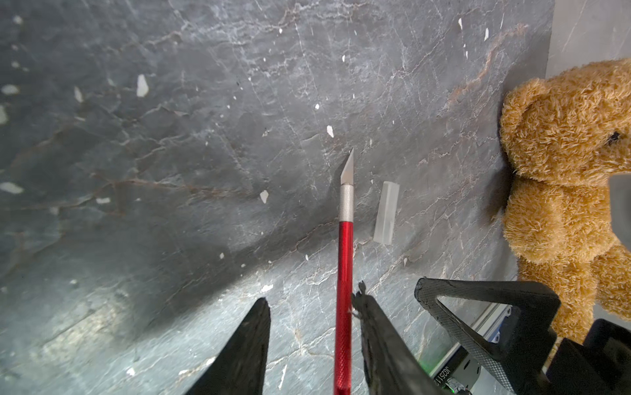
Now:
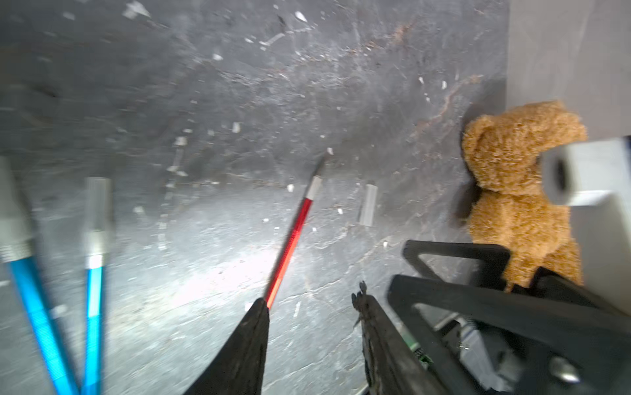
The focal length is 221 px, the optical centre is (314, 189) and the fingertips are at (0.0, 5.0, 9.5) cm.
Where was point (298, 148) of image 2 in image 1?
[277, 128]
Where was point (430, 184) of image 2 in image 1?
[462, 174]
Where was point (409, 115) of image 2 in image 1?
[442, 76]
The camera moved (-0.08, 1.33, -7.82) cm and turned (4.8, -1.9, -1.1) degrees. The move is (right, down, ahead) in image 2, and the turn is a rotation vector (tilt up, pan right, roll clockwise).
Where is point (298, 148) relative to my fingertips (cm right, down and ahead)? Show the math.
In image 1: (277, 128)
Lens distortion: small
With the camera's turn undone = (277, 128) rotated by (-4.8, 1.9, 1.1) degrees = (286, 147)
Parallax in x = 286 − 298 = -12 px
Pixels from centre = 286 − 314 = -28 px
Depth = (focal length × move right − pixels from centre × move ahead) / parallax = (221 × (-0.08) − (-28) × (-7.82)) / (-12) = (-17.68 − 218.96) / (-12) = -236.64 / (-12) = 19.7 cm
Right of the camera ≈ -1.5 cm
Down from the camera ≈ -3.4 cm
Offset = (right, down, depth) − fingertips = (-1.5, -3.4, 19.7) − (0.0, 5.0, 9.5) = (-1.5, -8.4, 10.2) cm
Between the fingers? no
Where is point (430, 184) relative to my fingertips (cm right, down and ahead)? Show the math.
In image 1: (462, 174)
Lens distortion: small
With the camera's turn undone = (462, 174) rotated by (-4.8, 1.9, 1.1) degrees = (473, 195)
Parallax in x = 473 − 430 = 43 px
Pixels from centre = 473 − 314 = 159 px
Depth = (focal length × move right − pixels from centre × move ahead) / parallax = (221 × (-0.08) − 159 × (-7.82)) / 43 = (-17.68 − (-1243.38)) / 43 = 1225.7 / 43 = 28.5 cm
Right of the camera = (x − centre x) × depth / focal length = (430 − 314) × 28.5 / 221 = 15.0 cm
Down from the camera = (y − centre y) × depth / focal length = (184 − 189) × 28.5 / 221 = -0.6 cm
Offset = (right, down, depth) − fingertips = (15.0, -0.6, 28.5) − (0.0, 5.0, 9.5) = (15.0, -5.6, 19.0) cm
Between the fingers? no
